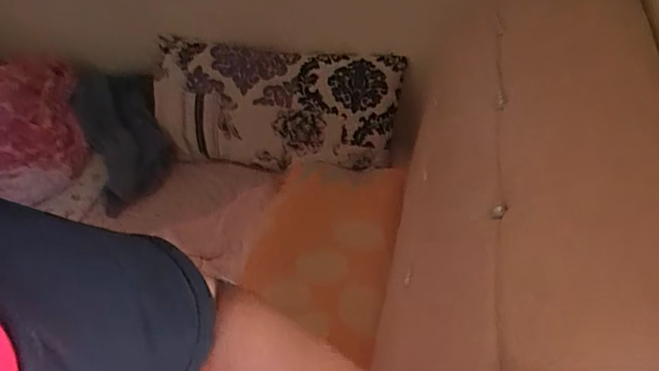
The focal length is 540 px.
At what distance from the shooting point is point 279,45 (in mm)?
1269

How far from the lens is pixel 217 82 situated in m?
1.33

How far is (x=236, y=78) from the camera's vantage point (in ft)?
4.46

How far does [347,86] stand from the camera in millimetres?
1279

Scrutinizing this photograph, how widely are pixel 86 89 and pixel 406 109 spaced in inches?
34.06

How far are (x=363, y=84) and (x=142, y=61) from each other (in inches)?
24.47

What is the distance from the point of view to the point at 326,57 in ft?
4.46

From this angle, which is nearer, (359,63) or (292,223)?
(292,223)

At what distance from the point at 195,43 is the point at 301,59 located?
291 mm

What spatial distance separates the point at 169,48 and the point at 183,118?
223 mm

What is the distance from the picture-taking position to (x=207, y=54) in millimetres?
1401

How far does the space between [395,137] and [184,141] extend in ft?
1.75

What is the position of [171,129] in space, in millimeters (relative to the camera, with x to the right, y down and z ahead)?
(-406, -144, 1399)

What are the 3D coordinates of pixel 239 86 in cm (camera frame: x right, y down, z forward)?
(-21.9, -24.2, 132.7)

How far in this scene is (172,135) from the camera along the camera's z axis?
55.32 inches

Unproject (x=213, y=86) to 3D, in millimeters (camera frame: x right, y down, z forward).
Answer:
(-286, -246, 1349)

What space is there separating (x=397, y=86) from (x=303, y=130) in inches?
9.69

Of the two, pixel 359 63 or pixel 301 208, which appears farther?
pixel 359 63

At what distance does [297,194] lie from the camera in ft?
3.99

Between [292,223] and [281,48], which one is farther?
[281,48]

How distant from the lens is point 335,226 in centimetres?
109.6
